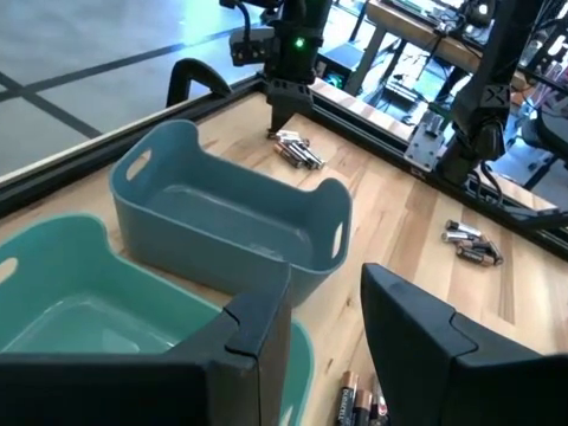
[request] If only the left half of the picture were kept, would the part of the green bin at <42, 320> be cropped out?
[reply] no
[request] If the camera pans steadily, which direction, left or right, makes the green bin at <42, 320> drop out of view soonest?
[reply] right
